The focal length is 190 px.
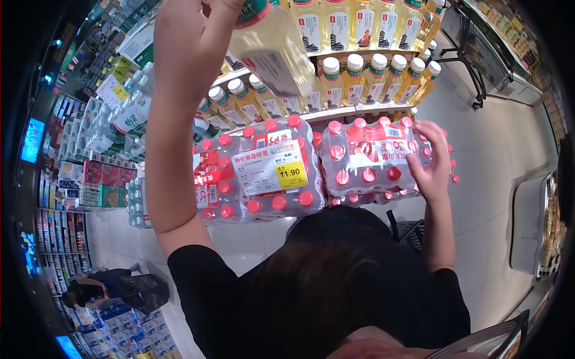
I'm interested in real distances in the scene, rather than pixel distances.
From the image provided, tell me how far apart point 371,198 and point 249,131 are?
478mm

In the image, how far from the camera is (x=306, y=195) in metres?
0.379

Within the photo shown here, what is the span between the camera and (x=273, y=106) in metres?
0.508

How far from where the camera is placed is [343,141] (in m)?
0.393

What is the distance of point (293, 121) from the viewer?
0.415 m

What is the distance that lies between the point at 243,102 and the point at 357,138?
32.1cm

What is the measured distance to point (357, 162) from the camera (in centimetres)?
38.0

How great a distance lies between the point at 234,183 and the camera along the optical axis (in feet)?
1.441

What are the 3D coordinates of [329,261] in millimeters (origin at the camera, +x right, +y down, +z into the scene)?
(51, 109, 234)

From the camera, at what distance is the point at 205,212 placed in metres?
0.431

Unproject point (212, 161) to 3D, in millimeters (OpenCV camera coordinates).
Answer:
(-202, -52, 437)

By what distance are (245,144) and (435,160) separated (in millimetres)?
433

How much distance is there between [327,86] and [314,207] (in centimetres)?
32.8

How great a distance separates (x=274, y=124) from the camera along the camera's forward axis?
42.4cm

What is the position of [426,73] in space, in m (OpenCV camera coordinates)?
(0.421, -0.340, 0.385)

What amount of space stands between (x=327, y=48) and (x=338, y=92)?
0.139 meters

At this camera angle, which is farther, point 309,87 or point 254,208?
point 254,208

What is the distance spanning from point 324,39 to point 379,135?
0.261m

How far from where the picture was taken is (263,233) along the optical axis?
1505mm
